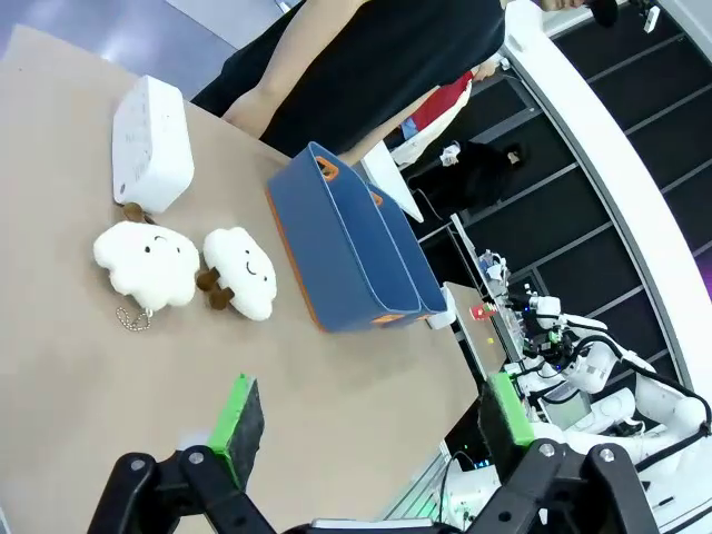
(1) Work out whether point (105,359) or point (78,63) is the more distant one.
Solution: Point (78,63), I'd say.
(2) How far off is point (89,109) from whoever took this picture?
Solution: About 32.7 cm.
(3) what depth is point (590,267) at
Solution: The depth is 330.6 cm.
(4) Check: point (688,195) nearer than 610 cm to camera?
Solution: yes
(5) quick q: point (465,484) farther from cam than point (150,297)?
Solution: yes
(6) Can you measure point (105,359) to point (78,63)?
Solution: About 33.3 cm, straight-line.
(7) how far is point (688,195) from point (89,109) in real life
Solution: Just about 399.8 cm.
